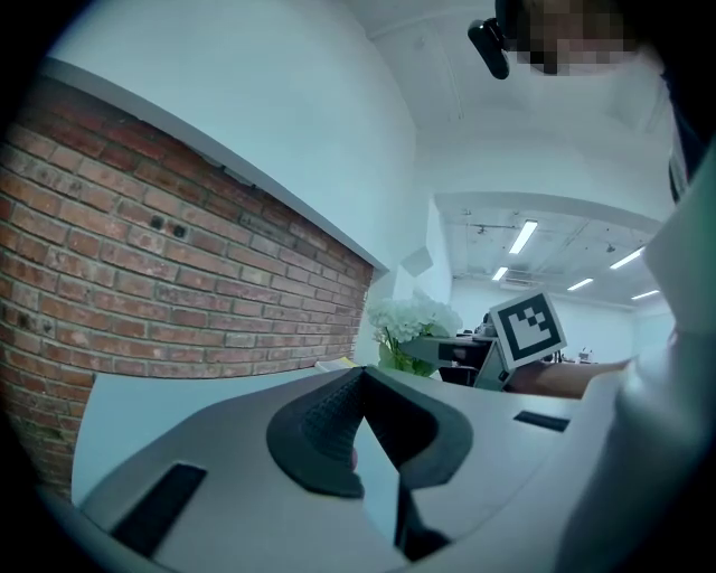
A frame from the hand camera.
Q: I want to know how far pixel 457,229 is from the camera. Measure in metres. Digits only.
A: 3.11
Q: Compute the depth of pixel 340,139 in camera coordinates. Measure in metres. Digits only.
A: 0.61
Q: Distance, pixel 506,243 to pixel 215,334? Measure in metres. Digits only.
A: 4.57
